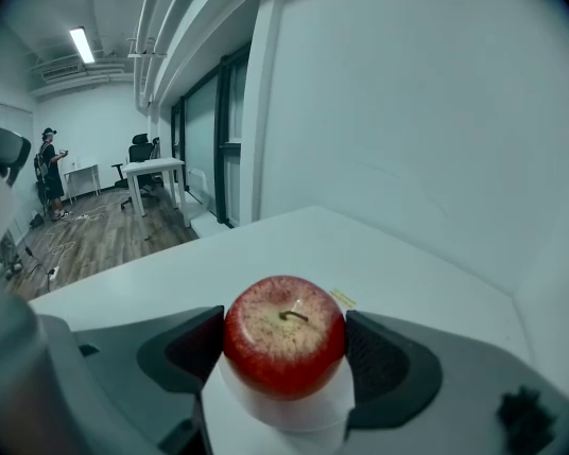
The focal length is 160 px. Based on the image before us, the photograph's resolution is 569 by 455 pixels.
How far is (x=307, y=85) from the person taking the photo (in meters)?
0.421

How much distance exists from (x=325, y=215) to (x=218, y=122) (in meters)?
1.477

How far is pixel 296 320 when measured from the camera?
0.074m

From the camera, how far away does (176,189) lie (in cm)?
281.1

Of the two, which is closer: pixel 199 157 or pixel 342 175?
pixel 342 175

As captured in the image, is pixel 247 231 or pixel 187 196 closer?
pixel 247 231

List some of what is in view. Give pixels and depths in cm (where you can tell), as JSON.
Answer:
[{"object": "plate", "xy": [285, 414]}, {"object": "apple", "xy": [285, 329], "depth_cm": 7.0}]

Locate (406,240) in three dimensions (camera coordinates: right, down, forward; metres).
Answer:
(0.308, 0.031, 0.347)

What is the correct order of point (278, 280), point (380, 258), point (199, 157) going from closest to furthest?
point (278, 280), point (380, 258), point (199, 157)

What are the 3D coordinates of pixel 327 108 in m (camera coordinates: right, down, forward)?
(0.128, -0.354, 0.404)

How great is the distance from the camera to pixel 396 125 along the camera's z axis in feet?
0.969

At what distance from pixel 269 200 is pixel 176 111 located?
364.1cm

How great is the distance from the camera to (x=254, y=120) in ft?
1.912

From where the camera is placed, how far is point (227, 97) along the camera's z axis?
119.7 centimetres

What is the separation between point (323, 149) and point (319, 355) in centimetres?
50.8

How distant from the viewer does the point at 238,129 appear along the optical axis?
4.135ft

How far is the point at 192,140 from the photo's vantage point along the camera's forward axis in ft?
6.954

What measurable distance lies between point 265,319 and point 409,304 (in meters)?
0.220
